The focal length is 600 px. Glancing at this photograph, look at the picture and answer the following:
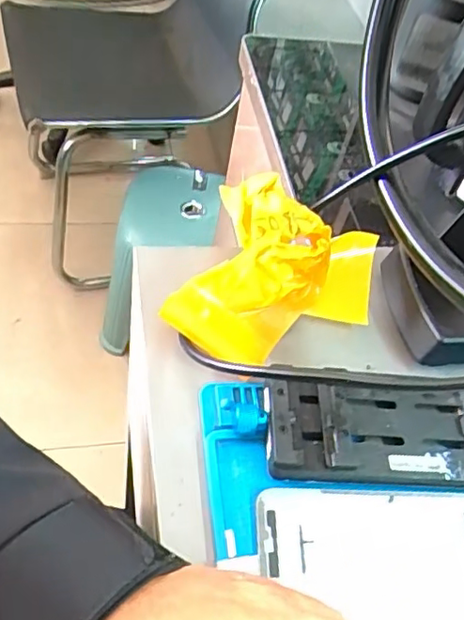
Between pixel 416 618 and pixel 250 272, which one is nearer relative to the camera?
pixel 416 618

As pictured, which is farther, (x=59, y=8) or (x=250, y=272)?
(x=59, y=8)

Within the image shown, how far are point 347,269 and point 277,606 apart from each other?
0.205m

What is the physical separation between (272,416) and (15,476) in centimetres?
12.3

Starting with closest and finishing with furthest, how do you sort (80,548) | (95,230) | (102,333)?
1. (80,548)
2. (102,333)
3. (95,230)

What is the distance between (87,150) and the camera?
5.114 feet

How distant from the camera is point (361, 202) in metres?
0.544

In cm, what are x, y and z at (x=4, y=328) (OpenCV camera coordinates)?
(-47.2, 4.0, 125.9)

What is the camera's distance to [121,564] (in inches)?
8.77

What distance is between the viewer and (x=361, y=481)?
0.979 ft

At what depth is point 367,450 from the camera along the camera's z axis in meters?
0.301

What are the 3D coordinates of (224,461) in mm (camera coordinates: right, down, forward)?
(-4, 77, 303)

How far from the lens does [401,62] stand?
67.4 centimetres

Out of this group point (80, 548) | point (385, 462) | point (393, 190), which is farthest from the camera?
point (393, 190)

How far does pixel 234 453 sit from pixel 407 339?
0.131m

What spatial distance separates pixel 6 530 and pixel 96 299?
1110mm

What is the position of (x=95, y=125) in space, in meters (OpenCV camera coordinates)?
(-0.234, -0.314, 1.054)

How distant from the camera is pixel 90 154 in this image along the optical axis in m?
1.571

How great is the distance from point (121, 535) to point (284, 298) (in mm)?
174

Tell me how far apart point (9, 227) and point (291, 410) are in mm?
1205

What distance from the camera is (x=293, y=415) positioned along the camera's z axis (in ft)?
0.983

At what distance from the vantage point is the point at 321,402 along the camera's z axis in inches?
12.34

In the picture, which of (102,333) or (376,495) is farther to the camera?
(102,333)
